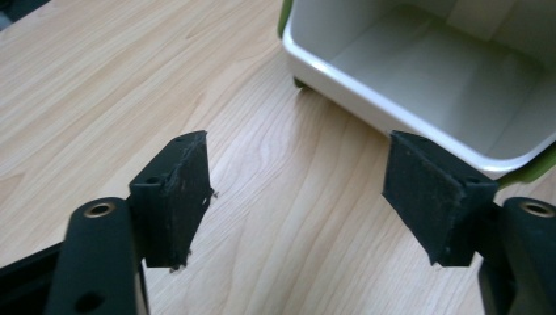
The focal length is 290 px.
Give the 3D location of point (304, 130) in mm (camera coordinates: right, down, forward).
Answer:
(19, -20, 209)

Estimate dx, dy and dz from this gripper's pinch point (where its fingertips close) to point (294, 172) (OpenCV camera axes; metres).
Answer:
(0.001, 0.008, 0.082)

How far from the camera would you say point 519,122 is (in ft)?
0.63

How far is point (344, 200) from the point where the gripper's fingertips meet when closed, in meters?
0.08

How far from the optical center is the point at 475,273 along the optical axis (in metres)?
0.16

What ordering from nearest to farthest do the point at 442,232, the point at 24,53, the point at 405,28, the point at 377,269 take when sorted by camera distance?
the point at 442,232 < the point at 377,269 < the point at 405,28 < the point at 24,53

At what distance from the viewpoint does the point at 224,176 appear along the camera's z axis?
0.641 feet

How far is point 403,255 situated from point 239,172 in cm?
11.4

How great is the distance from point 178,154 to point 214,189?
0.352 ft

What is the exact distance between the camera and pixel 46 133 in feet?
0.73

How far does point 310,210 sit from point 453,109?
12.8 cm

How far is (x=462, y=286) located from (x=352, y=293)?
0.06 meters

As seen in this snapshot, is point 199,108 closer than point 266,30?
Yes

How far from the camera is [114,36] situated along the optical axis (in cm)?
27.4

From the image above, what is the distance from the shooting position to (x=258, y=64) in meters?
0.24

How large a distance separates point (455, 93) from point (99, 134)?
0.27 meters

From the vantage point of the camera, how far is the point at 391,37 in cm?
24.3

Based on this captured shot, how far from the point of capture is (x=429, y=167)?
0.08 metres

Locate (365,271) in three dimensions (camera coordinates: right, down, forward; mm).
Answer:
(50, 65, 162)

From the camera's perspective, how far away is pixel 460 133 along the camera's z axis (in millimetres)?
194

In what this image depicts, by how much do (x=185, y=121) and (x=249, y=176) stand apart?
0.234 feet

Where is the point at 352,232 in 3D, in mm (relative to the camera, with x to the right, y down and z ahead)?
(45, 45, 172)

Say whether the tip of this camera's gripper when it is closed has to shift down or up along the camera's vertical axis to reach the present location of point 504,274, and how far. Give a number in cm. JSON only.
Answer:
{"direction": "down", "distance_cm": 2.5}

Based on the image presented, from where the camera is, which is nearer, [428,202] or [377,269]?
[428,202]

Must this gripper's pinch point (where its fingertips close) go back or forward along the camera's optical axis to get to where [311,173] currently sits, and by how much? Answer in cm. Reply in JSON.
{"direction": "forward", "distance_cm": 8.0}

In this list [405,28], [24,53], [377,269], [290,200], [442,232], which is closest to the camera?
[442,232]

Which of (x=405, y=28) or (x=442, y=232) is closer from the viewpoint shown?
(x=442, y=232)
